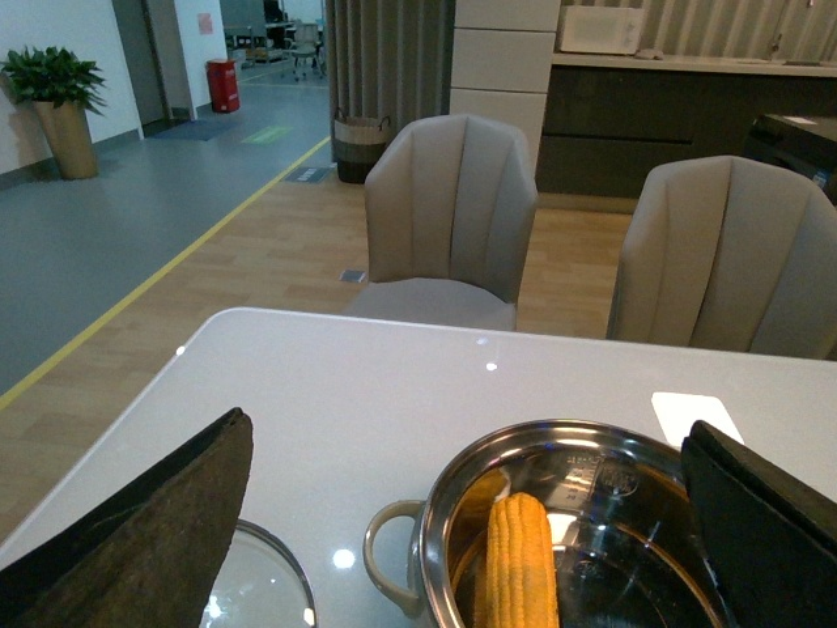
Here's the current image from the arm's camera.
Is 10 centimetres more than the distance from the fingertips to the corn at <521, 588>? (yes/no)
No.
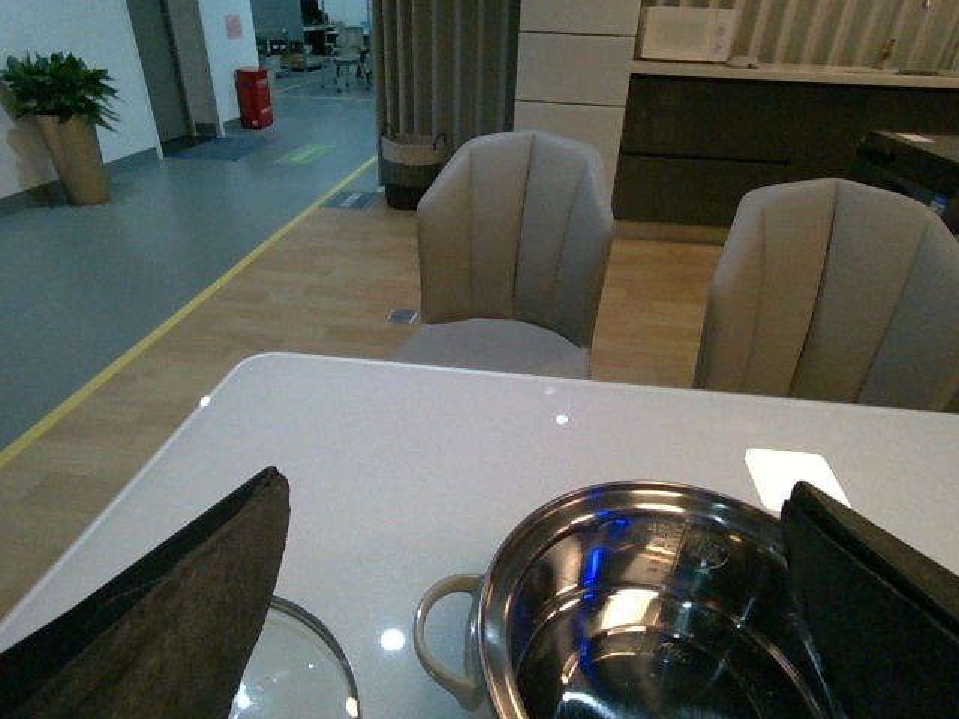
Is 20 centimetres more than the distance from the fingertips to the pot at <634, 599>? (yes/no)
No.
